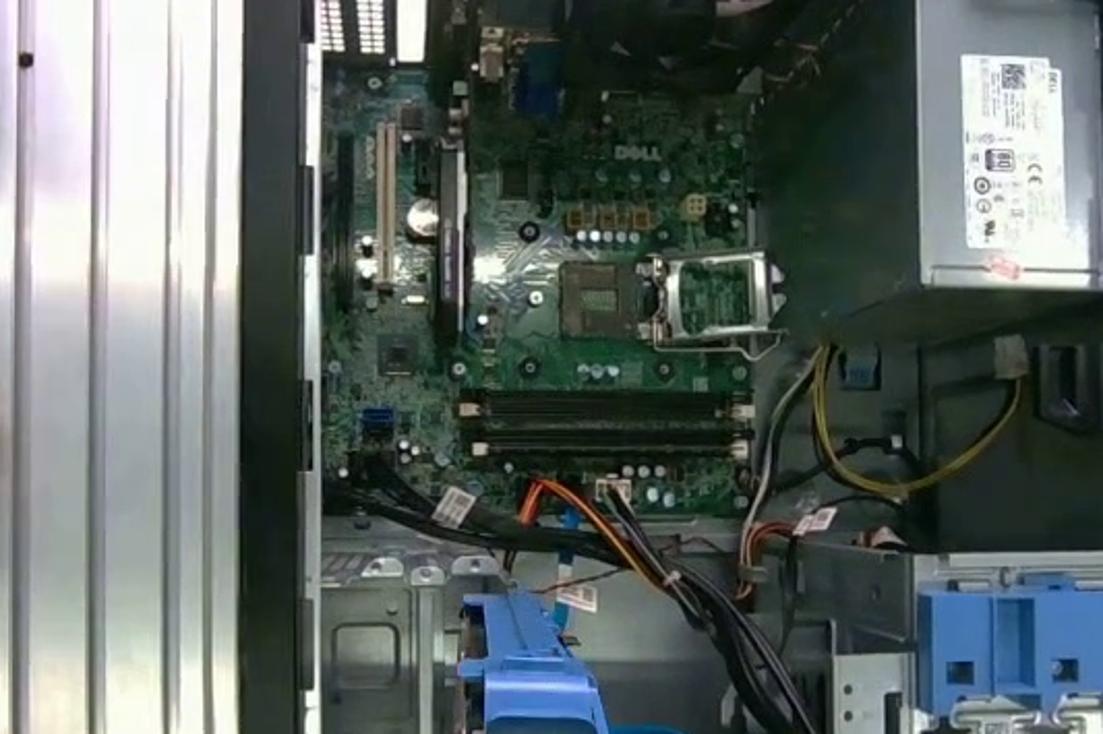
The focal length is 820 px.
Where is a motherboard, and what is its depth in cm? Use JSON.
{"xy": [541, 265], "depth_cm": 45.2}
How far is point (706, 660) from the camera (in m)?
0.472
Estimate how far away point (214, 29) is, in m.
0.460
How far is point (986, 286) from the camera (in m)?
0.323
